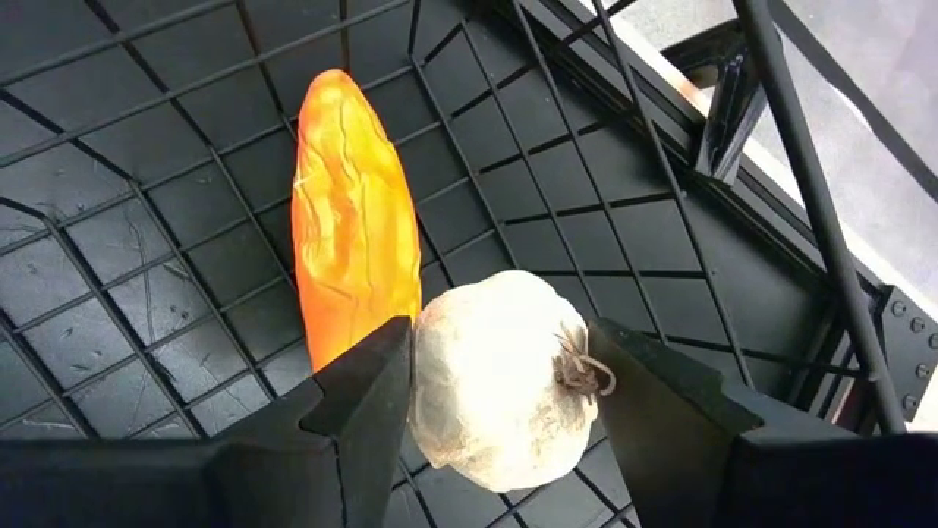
### To swap the places of the carrot and the garlic bulb, which way in the image must the carrot move, left or right?
right

### Sweeping your eyes across the image from left to right, which do you reach first, the garlic bulb or the carrot?
the carrot

### A list sorted from nearest to farthest from the camera puts the garlic bulb before the carrot. Is that order wrong or correct?
correct

### With focus locked on the carrot, does the garlic bulb sit in front of the focus or behind the focus?
in front of the focus

